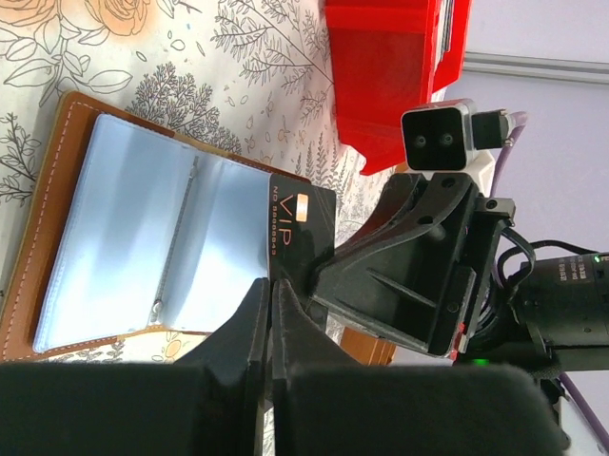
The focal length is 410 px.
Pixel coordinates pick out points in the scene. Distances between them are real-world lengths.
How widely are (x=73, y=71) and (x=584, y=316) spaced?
0.29 m

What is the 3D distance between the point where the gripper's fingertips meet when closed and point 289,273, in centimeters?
1.7

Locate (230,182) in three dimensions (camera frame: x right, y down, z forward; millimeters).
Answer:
(-39, -24, 214)

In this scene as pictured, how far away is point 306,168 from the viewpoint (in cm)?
33.6

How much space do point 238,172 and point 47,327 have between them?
115 mm

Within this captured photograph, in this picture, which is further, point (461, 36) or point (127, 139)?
point (461, 36)

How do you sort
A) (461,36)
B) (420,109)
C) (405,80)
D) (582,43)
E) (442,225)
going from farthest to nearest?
(582,43) → (461,36) → (405,80) → (420,109) → (442,225)

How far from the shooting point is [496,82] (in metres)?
0.81

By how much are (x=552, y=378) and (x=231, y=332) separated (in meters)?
0.28

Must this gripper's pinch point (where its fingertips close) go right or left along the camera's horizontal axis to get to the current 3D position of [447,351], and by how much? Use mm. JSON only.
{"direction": "right", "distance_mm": 83}

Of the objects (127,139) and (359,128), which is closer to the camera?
(127,139)

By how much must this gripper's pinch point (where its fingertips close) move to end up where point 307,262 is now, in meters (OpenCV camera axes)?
(0.013, -0.006, 0.025)

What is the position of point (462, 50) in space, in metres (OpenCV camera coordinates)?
(0.138, -0.155, 0.367)

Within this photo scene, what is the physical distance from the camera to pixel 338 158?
0.39 meters

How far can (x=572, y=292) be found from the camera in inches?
10.07

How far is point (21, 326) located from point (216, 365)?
0.11 m

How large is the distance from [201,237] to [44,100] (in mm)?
95

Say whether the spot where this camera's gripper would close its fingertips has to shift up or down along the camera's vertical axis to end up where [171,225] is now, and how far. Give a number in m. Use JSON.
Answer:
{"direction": "up", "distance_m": 0.021}

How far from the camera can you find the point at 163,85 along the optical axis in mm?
179

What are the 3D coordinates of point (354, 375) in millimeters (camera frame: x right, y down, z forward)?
(4, 12, 34)

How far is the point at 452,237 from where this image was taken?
0.23m

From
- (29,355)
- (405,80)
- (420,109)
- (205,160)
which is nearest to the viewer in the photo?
(29,355)

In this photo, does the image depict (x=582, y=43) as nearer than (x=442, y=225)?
No

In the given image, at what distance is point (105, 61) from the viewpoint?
15.0 cm

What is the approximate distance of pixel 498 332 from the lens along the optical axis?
28.7cm

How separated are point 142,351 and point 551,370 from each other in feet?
0.84

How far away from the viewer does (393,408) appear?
32 millimetres
